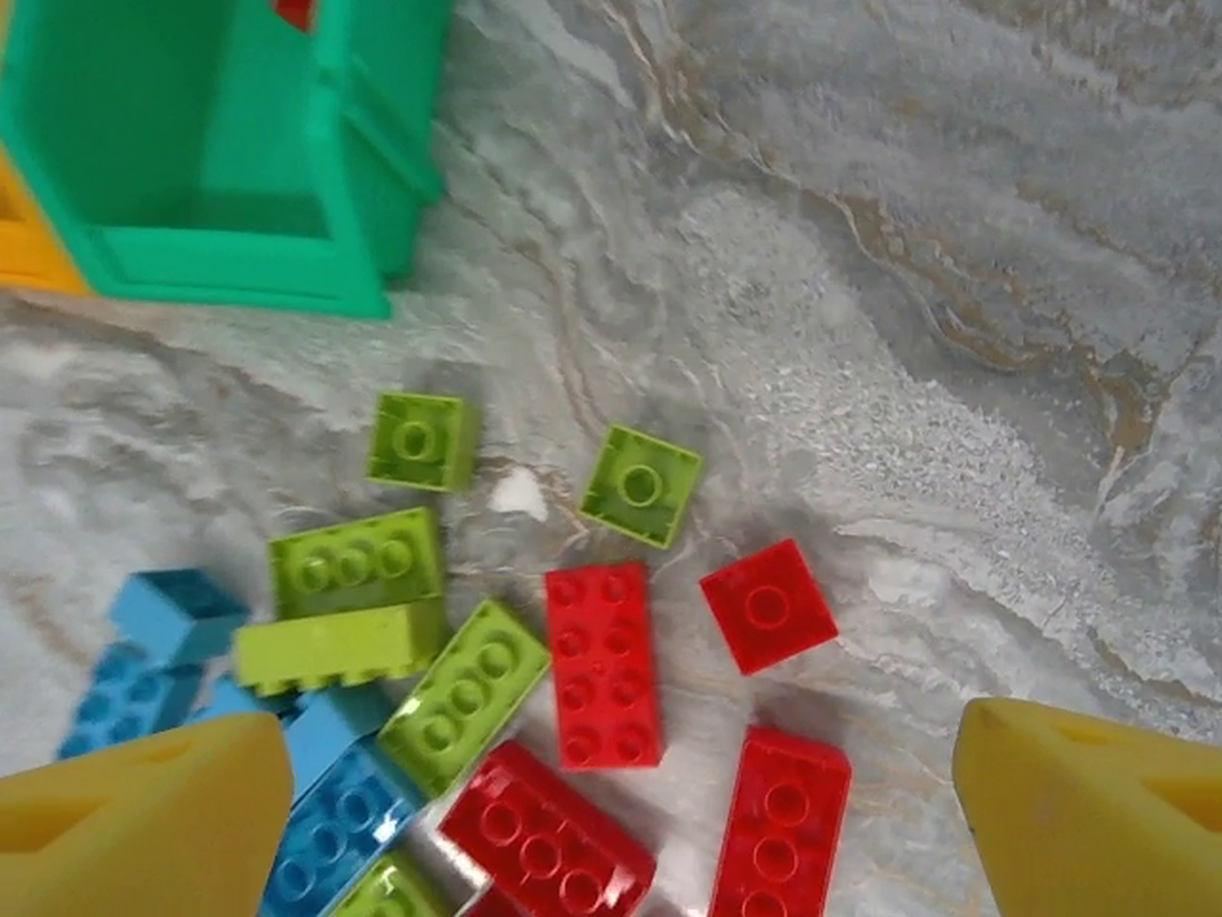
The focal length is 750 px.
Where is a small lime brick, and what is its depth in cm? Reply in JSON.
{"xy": [642, 482], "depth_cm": 24.2}
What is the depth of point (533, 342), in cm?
27.3
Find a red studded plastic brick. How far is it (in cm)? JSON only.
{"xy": [600, 639], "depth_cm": 23.6}
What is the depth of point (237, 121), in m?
0.307
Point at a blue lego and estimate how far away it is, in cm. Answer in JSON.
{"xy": [172, 612], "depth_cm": 25.6}
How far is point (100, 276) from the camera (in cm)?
26.8
